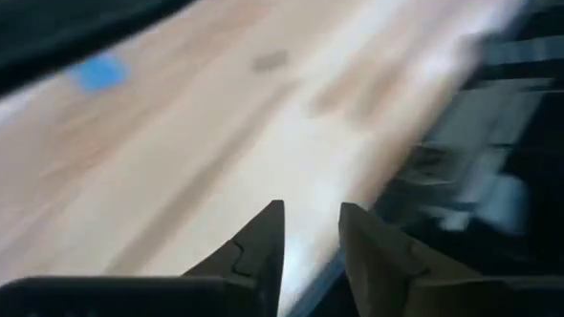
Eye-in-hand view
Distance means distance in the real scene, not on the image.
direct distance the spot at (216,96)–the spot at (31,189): 11.2 centimeters
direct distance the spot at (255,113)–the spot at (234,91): 2.2 centimeters
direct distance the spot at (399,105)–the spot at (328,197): 11.9 centimeters
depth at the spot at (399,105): 30.3 centimeters
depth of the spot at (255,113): 22.0 centimeters
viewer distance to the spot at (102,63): 16.7 centimeters
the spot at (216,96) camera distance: 20.4 centimeters
